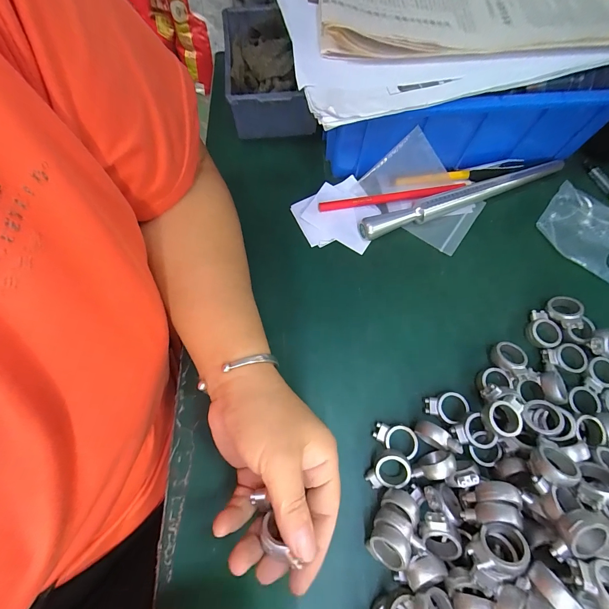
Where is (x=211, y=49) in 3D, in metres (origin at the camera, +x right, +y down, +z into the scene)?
(-0.538, -1.471, 1.753)

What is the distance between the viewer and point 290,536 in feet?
0.553

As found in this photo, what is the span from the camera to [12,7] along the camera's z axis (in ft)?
0.349

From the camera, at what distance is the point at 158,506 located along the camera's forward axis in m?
0.316

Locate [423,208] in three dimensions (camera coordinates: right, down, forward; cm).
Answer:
(11.7, -9.4, 29.9)

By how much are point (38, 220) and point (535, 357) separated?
1.157ft

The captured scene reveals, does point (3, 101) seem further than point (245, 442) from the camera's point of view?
No

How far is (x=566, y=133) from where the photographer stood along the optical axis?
0.298 meters

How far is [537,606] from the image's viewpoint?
166mm

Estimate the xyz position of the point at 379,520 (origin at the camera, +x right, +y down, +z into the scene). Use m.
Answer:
(0.053, 0.151, 0.212)

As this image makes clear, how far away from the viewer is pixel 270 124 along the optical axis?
0.336 metres

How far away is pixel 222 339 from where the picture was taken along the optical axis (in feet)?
0.682

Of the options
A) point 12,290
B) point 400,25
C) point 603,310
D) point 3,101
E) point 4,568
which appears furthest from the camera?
point 603,310

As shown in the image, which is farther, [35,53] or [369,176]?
[369,176]

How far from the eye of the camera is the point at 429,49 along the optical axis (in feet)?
0.835

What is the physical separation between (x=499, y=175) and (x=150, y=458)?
452 millimetres

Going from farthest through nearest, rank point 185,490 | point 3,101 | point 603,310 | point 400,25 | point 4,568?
point 603,310 → point 400,25 → point 185,490 → point 4,568 → point 3,101

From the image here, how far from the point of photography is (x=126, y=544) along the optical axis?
297mm

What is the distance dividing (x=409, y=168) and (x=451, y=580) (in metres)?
0.338

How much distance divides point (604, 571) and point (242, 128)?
0.467m

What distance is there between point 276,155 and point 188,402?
10.88 inches

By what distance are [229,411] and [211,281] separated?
91 mm
